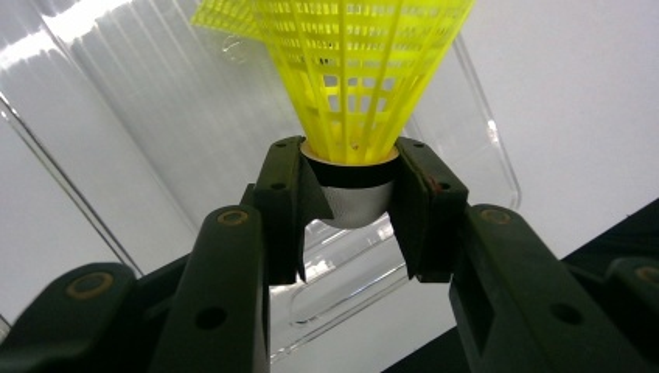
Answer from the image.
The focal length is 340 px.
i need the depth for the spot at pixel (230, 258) roughly 6.4cm
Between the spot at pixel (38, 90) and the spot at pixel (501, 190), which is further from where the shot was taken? the spot at pixel (501, 190)
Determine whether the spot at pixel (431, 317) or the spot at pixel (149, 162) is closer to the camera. the spot at pixel (149, 162)
